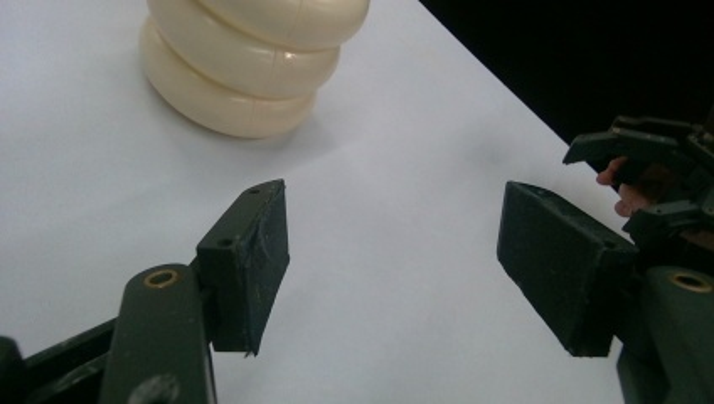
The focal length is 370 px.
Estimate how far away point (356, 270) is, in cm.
20.8
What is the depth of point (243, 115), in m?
0.19
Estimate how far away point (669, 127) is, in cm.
30.0
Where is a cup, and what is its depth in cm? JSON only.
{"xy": [255, 58], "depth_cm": 16.8}
